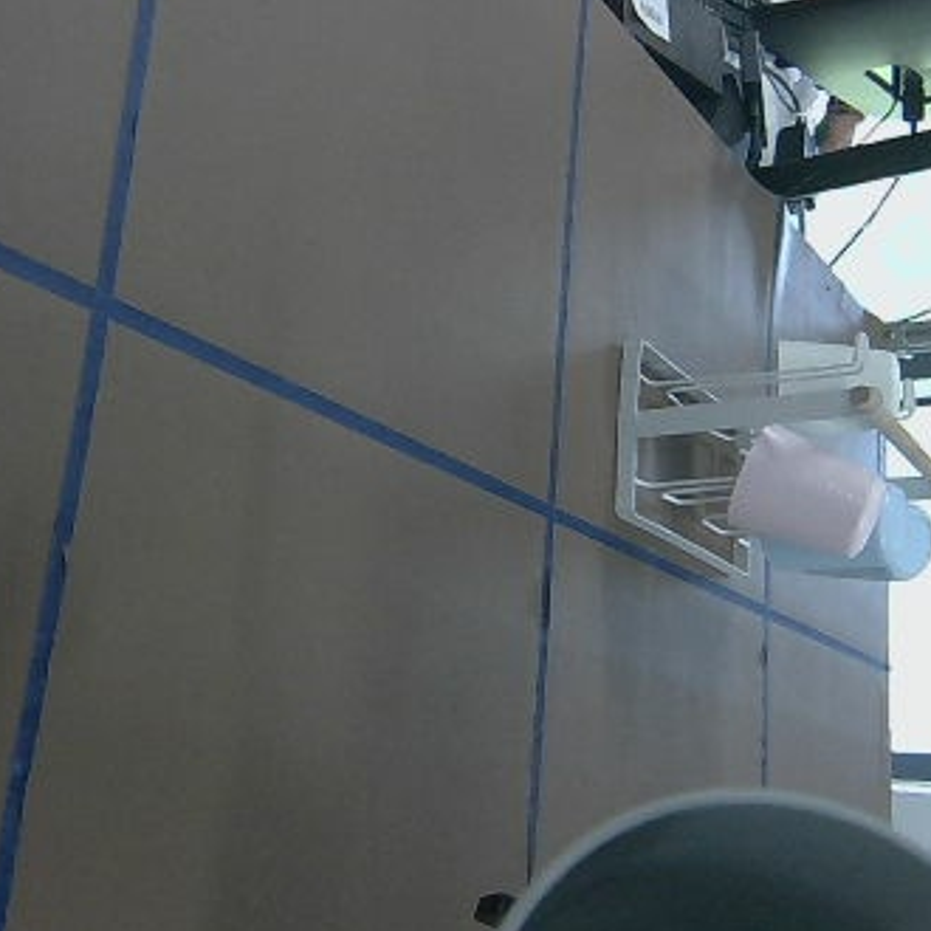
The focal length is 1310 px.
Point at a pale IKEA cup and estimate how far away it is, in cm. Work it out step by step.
Position in the image: (802, 495)
Edges: (739, 471), (878, 517)
Span in pixels = sqrt((878 - 739)^2 + (517 - 471)^2) = 146 px
Physical span: about 9.3 cm
Depth = focal length * physical span / span in pixels = 1310 * 9.3 / 146 = 83.4 cm
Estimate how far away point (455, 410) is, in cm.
75.6
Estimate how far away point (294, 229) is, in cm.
64.9
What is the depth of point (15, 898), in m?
0.476
